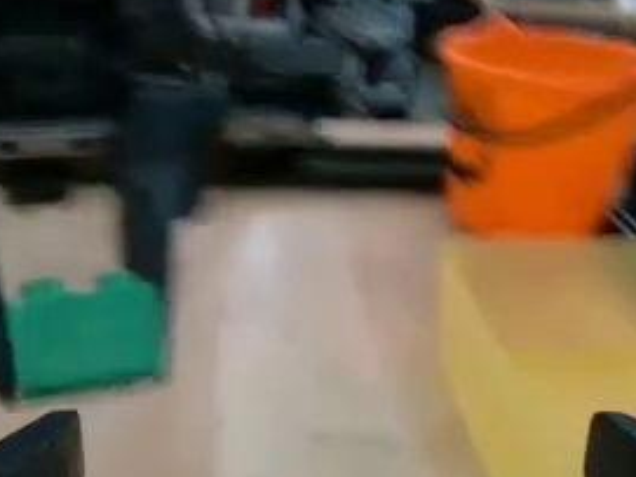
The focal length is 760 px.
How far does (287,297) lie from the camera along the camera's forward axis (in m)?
0.492

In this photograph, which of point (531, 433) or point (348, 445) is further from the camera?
point (348, 445)

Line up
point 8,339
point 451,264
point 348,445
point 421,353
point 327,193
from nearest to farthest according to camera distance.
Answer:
1. point 8,339
2. point 348,445
3. point 451,264
4. point 421,353
5. point 327,193

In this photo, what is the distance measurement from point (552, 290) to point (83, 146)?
311 mm

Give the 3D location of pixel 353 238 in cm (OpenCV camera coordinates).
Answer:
(2.5, 0.1, 57.8)

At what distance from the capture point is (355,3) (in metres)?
2.176

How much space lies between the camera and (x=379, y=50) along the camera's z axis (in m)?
2.246

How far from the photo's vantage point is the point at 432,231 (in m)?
0.600

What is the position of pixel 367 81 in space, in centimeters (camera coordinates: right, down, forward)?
(13.9, -45.3, 228.9)

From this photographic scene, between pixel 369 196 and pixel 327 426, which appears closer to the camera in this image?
pixel 327 426

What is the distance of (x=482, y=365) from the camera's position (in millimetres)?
358

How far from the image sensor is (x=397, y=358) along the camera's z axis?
17.36 inches

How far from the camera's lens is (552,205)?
0.555m

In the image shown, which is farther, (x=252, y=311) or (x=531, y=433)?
(x=252, y=311)

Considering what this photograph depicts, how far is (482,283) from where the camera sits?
440mm

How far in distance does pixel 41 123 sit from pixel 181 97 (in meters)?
0.044

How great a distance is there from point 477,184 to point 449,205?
5.1cm

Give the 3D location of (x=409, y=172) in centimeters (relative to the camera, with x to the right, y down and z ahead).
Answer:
(7.7, -5.4, 66.3)

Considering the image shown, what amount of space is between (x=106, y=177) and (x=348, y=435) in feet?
0.641

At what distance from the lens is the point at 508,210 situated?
0.562 meters

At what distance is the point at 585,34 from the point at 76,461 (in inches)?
88.64

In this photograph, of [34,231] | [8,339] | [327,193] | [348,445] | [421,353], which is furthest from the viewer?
[327,193]

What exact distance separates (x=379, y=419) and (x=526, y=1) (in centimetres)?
200.7
